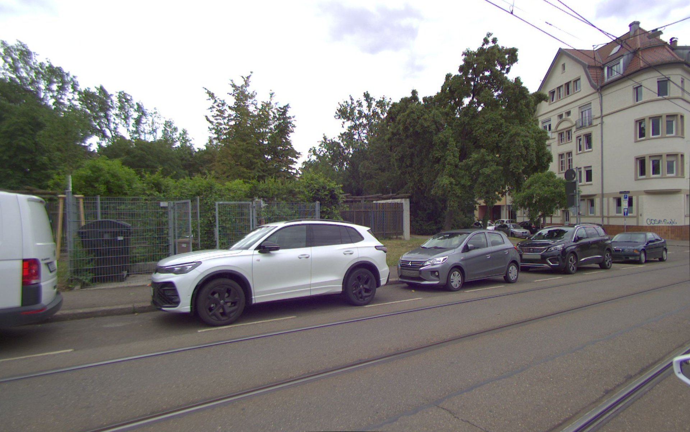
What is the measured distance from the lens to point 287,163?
1064 inches

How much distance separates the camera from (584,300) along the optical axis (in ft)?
22.2

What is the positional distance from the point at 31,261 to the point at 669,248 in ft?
99.2

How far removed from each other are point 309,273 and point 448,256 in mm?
3814

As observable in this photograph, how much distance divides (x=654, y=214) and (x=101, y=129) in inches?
3686

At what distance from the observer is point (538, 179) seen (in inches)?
930

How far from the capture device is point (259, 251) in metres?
5.88

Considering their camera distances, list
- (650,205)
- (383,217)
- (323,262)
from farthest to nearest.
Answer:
1. (650,205)
2. (383,217)
3. (323,262)

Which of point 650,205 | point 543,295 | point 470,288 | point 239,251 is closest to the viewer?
point 239,251

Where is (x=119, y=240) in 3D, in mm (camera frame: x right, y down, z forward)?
(-5404, 488, 8365)

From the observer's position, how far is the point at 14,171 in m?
41.1

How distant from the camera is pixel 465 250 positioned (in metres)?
8.97

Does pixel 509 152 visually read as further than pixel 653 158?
No

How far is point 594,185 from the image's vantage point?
119 ft

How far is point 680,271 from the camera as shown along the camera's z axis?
10.9 m

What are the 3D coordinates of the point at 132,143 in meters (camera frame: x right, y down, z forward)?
(-37.57, -12.57, 61.66)

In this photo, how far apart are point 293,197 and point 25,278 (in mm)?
8836

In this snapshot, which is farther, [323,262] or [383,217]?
[383,217]

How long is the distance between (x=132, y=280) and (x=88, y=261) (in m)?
1.03

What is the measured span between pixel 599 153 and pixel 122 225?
41.9 meters

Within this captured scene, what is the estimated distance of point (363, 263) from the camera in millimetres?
7325

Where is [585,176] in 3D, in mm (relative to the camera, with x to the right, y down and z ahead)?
(26668, -4507, 39662)
